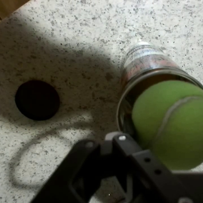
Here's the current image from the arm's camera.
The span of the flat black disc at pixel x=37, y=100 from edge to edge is 0.079 meters.
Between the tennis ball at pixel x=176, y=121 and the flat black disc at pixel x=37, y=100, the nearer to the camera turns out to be the tennis ball.
